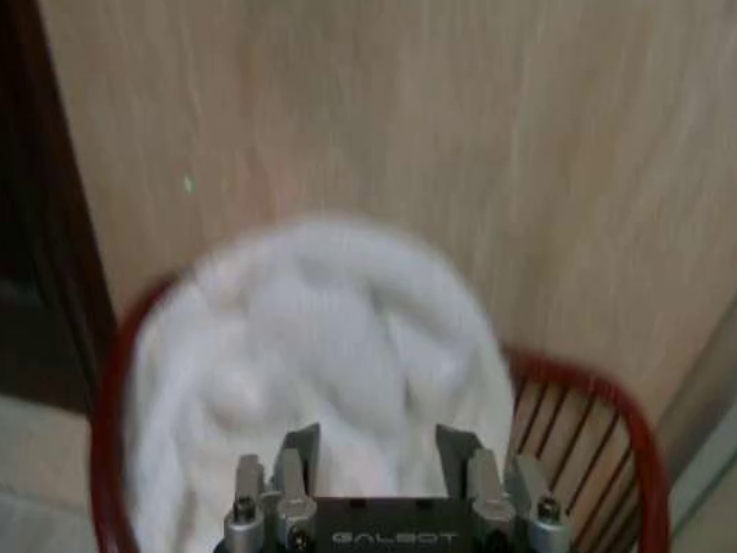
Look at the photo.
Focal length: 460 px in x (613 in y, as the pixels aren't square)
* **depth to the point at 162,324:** 312 mm
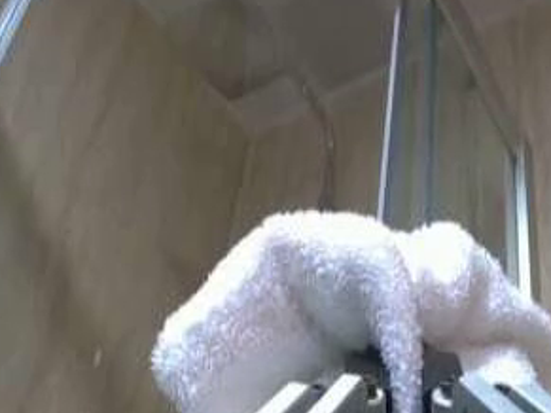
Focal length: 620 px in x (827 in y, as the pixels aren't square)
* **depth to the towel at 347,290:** 220 mm
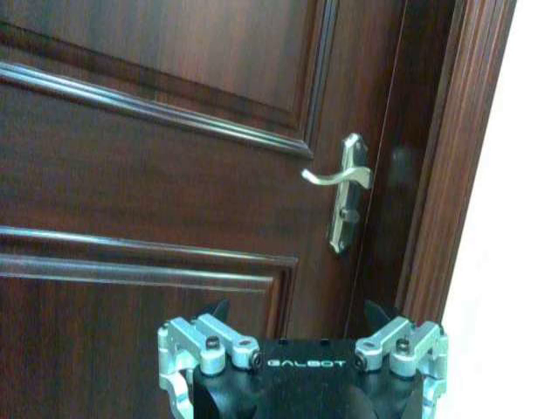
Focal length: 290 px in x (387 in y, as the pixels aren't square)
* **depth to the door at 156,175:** 375 mm
